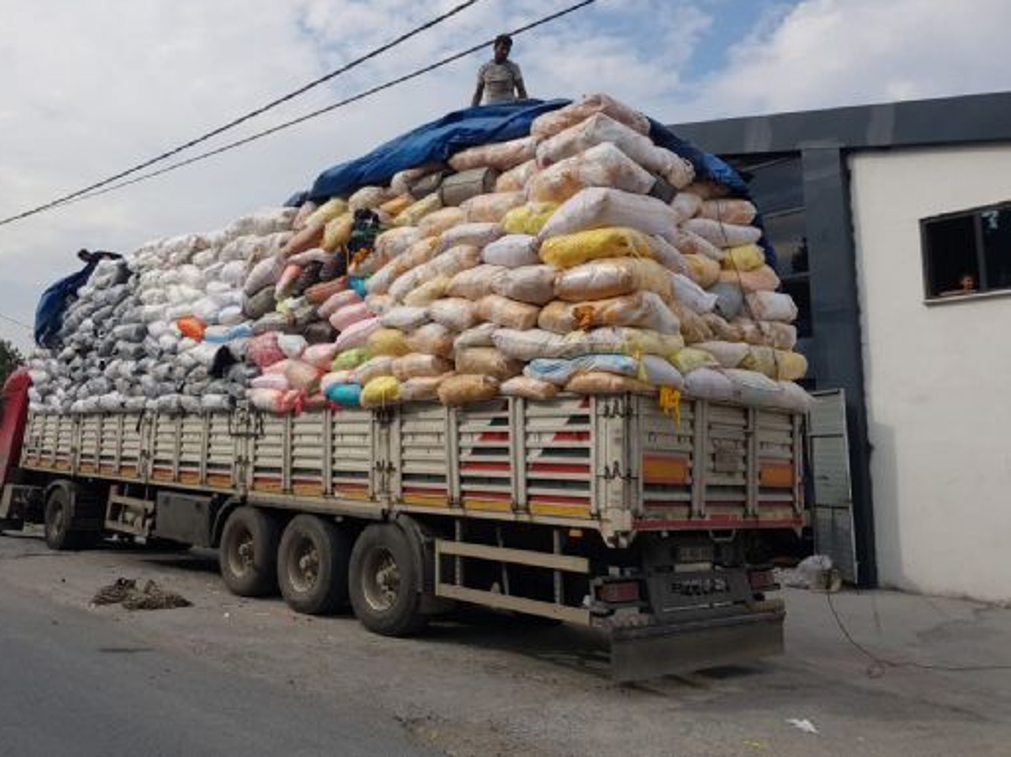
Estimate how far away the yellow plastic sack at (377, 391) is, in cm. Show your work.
Edges: (361, 392), (399, 392)
Real size ~ 30.5 cm
Size in pixels = 399 - 361 = 38 px
Focal length ~ 980 px
Depth = focal length * real size / size in pixels = 980 * 30.5 / 38 = 786.6 cm
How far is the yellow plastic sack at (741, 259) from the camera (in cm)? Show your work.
Edges: (722, 262), (764, 255)
Real size ~ 33.6 cm
Size in pixels = sqrt((764 - 722)**2 + (262 - 255)**2) = 43 px
Depth = focal length * real size / size in pixels = 980 * 33.6 / 43 = 765.8 cm
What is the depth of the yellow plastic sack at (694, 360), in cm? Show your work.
Edges: (672, 364), (713, 355)
Real size ~ 28.0 cm
Size in pixels = sqrt((713 - 672)**2 + (364 - 355)**2) = 42 px
Depth = focal length * real size / size in pixels = 980 * 28.0 / 42 = 653.3 cm
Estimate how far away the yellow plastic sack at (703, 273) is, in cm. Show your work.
Edges: (684, 265), (720, 265)
Real size ~ 26.6 cm
Size in pixels = 720 - 684 = 36 px
Depth = focal length * real size / size in pixels = 980 * 26.6 / 36 = 724.1 cm
